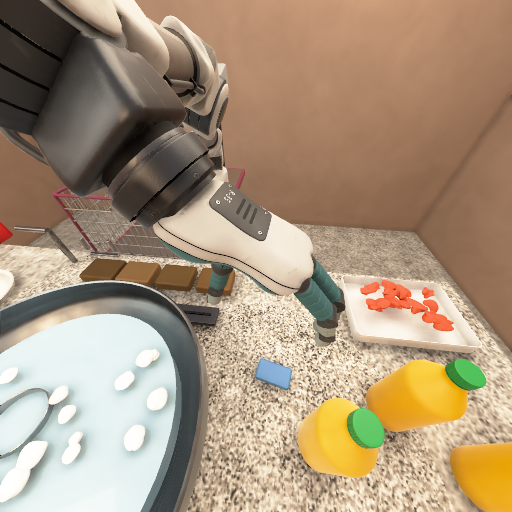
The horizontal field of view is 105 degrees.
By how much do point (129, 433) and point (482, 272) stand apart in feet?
7.295

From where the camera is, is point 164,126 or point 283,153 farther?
point 283,153

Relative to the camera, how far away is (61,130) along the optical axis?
89 millimetres

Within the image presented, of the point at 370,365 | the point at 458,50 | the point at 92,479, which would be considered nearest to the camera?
the point at 92,479

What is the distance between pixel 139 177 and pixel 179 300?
2.178ft

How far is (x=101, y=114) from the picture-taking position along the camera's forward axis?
79 mm

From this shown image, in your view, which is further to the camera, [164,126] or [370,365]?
[370,365]

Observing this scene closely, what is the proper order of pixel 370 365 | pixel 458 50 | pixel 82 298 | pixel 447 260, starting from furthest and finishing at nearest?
pixel 447 260, pixel 458 50, pixel 82 298, pixel 370 365

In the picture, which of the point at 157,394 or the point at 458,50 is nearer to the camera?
the point at 157,394

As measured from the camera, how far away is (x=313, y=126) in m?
1.612

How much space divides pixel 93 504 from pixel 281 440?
33.7cm

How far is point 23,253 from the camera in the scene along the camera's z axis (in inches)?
33.55

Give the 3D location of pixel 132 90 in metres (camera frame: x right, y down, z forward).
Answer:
(-0.049, -0.066, 0.078)

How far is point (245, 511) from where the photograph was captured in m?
0.360

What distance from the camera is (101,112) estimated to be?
0.259 feet

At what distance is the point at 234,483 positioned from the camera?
385mm

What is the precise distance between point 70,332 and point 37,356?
71 millimetres

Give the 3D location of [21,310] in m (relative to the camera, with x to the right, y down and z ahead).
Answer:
(-0.618, 0.144, 0.514)

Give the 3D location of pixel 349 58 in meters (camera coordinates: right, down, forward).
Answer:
(0.636, -1.343, 1.328)

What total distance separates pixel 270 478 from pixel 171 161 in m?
0.577

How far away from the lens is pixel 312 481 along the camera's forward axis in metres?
0.388

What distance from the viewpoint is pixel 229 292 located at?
68.5 cm

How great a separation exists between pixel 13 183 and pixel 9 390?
240.2 centimetres
